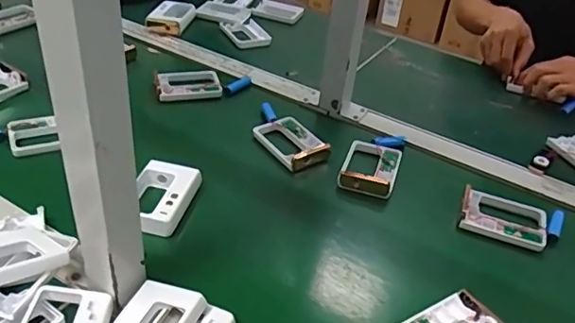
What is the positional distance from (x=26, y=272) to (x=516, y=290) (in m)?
0.50

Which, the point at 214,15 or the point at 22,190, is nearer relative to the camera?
the point at 22,190

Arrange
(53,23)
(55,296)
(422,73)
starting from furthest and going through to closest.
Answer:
(422,73)
(55,296)
(53,23)

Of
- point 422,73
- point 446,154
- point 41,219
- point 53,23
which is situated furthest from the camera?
point 422,73

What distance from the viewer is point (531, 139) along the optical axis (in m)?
0.80

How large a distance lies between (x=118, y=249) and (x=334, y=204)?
0.30 meters

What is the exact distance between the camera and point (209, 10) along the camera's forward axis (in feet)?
3.53

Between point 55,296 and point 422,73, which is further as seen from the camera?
point 422,73

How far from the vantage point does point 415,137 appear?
30.64 inches

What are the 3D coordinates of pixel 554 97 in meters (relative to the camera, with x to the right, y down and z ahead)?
(0.437, -0.104, 0.873)

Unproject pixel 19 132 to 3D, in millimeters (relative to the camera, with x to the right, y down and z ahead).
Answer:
(-342, -37, 682)

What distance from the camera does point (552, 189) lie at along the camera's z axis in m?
0.71

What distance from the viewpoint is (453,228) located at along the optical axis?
64.2 centimetres

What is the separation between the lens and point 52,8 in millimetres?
324

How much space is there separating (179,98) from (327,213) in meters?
0.31

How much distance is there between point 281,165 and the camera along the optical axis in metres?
0.71

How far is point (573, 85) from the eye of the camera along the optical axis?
866mm

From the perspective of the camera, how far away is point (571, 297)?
22.89 inches

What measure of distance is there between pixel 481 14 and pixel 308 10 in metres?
0.35

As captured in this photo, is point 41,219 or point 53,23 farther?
point 41,219

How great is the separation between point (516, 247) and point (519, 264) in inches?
0.87

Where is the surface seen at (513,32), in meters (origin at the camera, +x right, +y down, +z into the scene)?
(0.391, -0.224, 0.926)

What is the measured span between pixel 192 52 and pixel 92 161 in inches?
23.64
